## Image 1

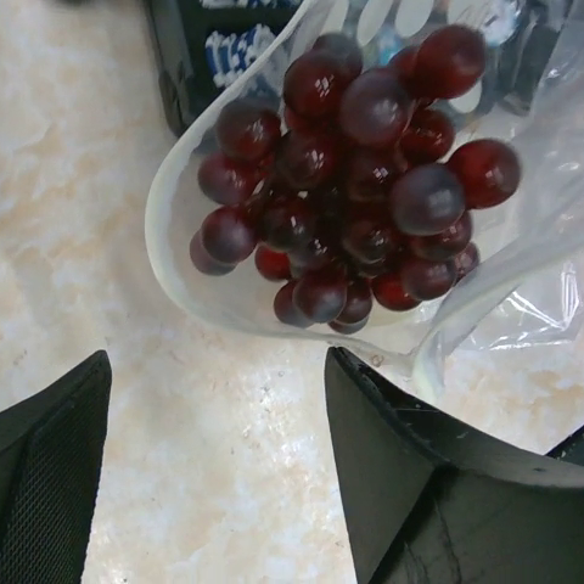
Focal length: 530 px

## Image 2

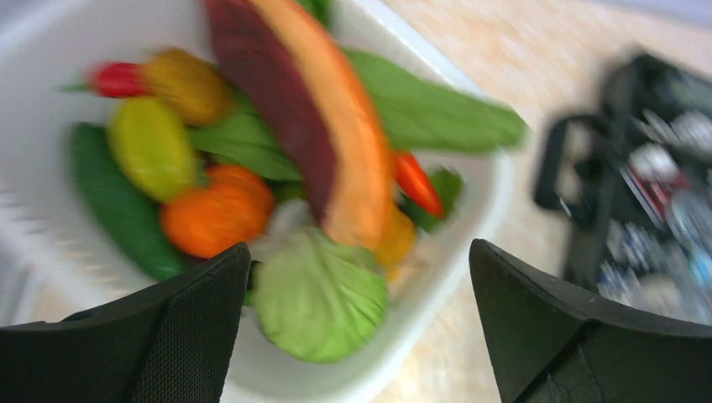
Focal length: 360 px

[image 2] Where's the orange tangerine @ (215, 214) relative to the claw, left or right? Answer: left
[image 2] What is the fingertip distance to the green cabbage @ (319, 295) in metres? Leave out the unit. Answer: 0.100
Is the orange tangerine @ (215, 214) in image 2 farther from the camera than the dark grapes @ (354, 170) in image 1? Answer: yes
